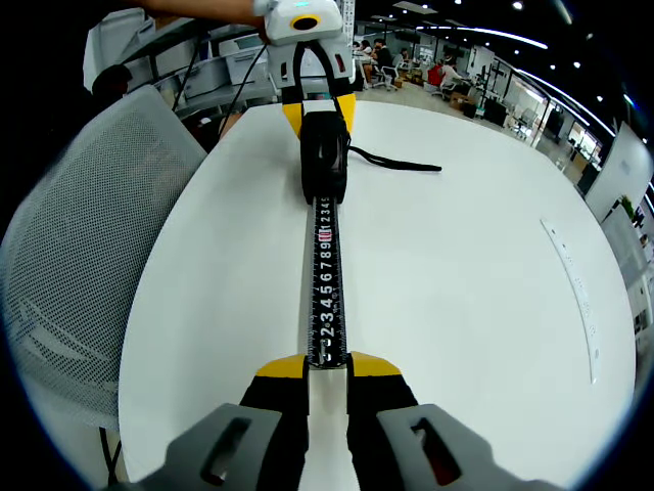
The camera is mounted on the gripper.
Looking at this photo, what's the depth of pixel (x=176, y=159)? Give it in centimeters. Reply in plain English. Pixel (x=176, y=159) has a depth from the camera of 26 centimeters.
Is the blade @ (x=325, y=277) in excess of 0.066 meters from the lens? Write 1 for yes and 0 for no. 1
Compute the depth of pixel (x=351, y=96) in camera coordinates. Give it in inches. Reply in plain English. Pixel (x=351, y=96) sits 8 inches from the camera.
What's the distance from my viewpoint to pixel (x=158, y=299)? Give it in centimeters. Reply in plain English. The camera sees pixel (x=158, y=299) at a depth of 16 centimeters.
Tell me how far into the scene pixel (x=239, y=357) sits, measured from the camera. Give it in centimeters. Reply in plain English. Measured from the camera, pixel (x=239, y=357) is 14 centimeters away.
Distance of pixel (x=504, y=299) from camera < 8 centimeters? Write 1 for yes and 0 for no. 0
